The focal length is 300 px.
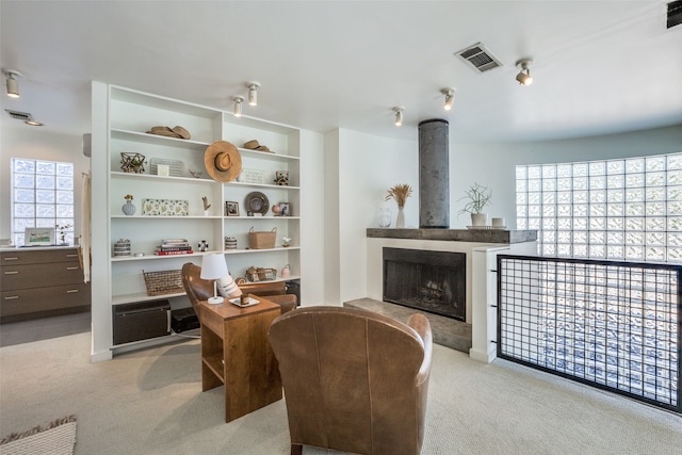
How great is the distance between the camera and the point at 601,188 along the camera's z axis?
470 cm

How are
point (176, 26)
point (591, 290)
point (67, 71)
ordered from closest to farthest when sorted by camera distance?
point (176, 26)
point (67, 71)
point (591, 290)

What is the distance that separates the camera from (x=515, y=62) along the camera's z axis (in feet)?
8.16

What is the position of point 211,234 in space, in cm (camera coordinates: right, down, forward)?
(-164, 9, 380)

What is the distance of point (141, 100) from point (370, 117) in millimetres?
2601

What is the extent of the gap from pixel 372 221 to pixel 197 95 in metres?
2.81

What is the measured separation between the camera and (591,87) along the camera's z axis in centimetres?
299

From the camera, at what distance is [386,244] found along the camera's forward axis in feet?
14.1

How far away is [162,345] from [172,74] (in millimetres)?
2703

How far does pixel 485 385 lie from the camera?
7.72 feet

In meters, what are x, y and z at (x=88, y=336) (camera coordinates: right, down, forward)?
(-2.88, 1.24, 3.43)

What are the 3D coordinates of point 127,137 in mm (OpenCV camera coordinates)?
(-2291, -960, 3219)

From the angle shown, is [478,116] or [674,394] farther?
[478,116]

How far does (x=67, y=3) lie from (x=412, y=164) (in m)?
4.42

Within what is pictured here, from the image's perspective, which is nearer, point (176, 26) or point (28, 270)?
point (176, 26)

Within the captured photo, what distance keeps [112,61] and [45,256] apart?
3165 mm

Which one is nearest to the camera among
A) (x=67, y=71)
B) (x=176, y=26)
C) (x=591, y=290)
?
(x=176, y=26)

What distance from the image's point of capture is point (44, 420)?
6.38 ft

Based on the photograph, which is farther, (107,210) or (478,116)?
(478,116)

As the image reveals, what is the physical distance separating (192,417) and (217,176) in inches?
96.0

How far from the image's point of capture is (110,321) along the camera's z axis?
9.44 feet

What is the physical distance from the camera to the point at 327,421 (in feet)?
4.91

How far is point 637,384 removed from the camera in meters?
2.23
